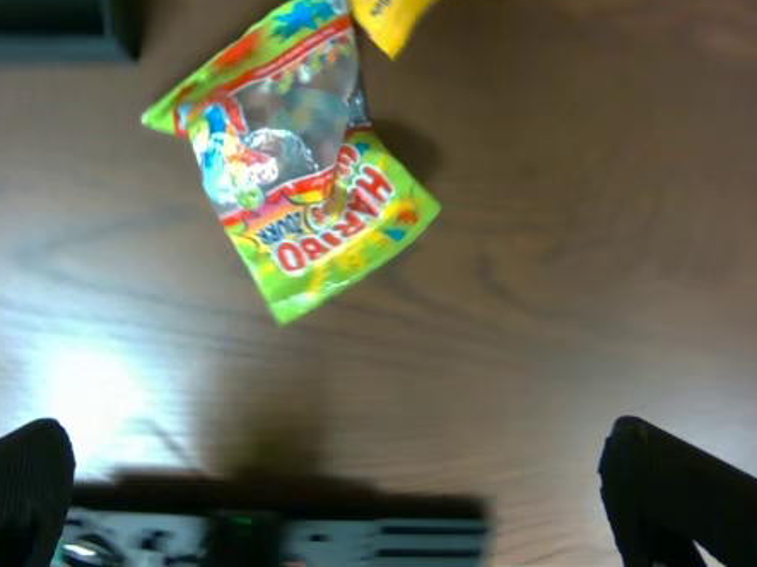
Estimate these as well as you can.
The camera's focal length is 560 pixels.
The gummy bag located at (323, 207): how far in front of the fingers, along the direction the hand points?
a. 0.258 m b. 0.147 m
a.
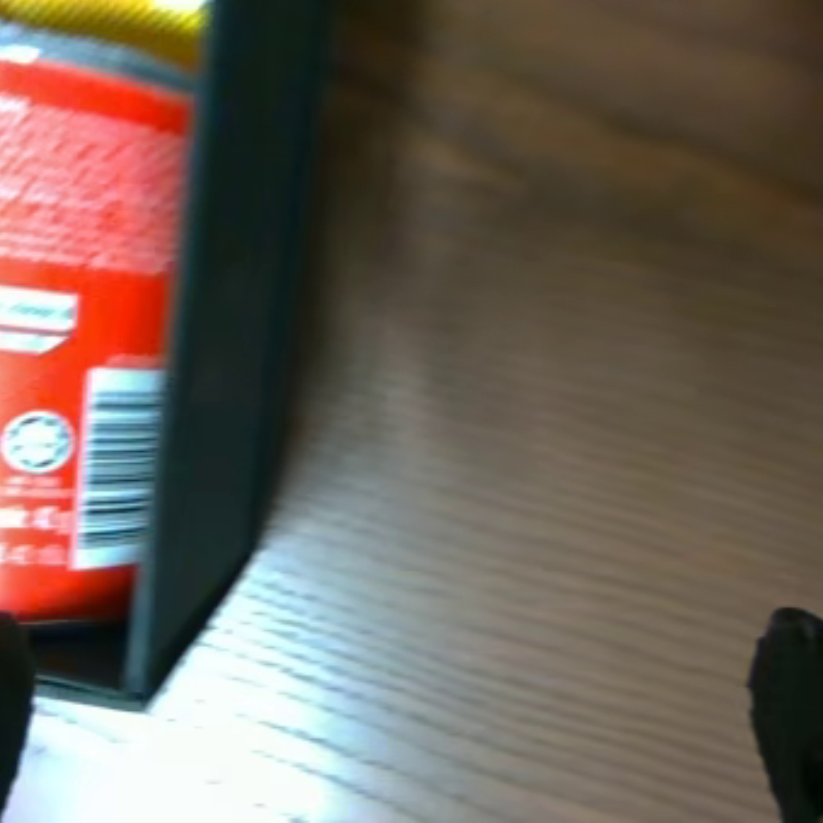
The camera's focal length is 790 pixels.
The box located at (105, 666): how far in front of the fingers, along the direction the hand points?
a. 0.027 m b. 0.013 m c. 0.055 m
a.
